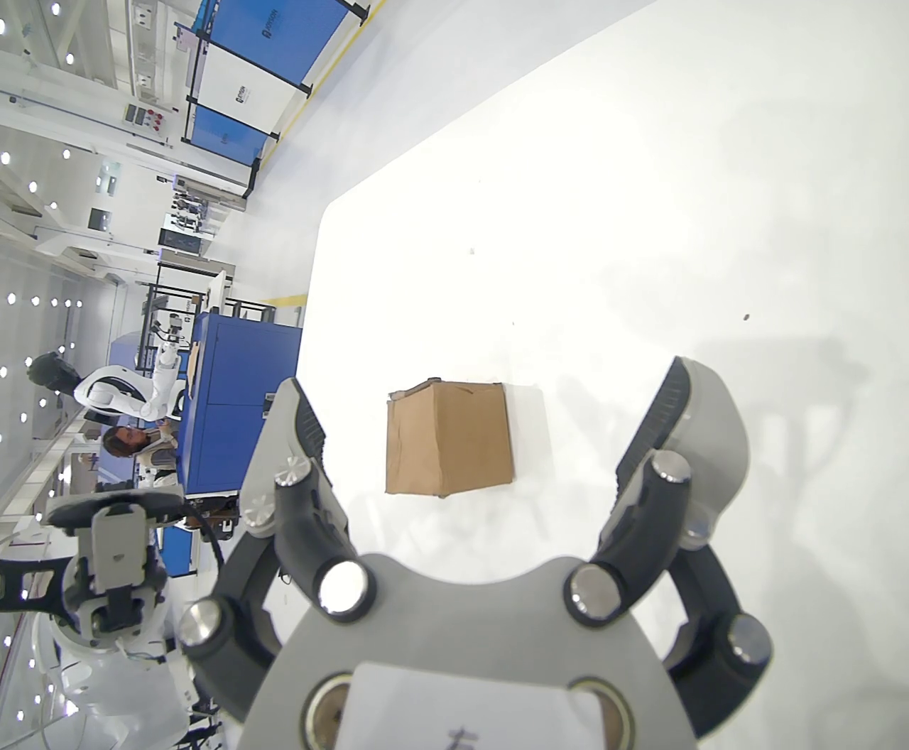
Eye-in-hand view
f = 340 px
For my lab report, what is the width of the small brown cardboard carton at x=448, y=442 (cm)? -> 10.7 centimeters
